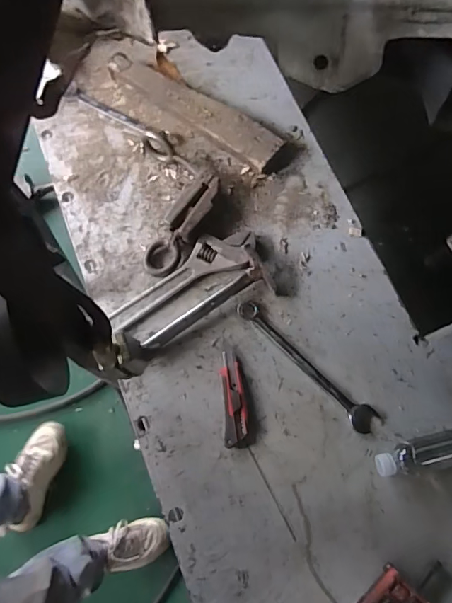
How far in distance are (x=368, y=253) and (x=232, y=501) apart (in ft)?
1.60

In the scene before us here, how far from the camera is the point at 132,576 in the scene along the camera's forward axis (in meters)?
1.14

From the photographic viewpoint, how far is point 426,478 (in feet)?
2.09

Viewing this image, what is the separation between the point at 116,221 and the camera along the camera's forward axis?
2.701 ft

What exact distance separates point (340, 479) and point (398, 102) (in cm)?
113.7

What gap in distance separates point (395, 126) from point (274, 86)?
61.5 centimetres

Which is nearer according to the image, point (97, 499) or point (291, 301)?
point (291, 301)

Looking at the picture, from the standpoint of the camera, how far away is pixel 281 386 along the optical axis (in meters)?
0.71

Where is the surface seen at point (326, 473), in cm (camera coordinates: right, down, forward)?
(16.0, 27.4, 66.3)

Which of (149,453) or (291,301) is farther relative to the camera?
(291,301)

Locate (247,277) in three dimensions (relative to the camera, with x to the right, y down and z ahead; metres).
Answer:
(0.039, -0.040, 0.747)

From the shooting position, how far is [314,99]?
4.632ft

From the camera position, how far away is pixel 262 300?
0.76 m

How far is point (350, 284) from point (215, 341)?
0.857 ft

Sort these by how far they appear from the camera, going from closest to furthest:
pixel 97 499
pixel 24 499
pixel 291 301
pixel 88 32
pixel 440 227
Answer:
1. pixel 88 32
2. pixel 291 301
3. pixel 24 499
4. pixel 97 499
5. pixel 440 227

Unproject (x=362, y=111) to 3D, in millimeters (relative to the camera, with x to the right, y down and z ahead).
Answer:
(425, -584, 1364)

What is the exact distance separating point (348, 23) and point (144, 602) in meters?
1.26

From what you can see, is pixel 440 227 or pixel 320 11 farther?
pixel 440 227

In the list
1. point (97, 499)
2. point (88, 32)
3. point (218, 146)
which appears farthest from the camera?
point (97, 499)

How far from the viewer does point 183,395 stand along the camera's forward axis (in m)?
0.71

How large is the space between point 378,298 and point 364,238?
0.381ft

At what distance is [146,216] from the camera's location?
823mm

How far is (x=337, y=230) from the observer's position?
2.632 feet
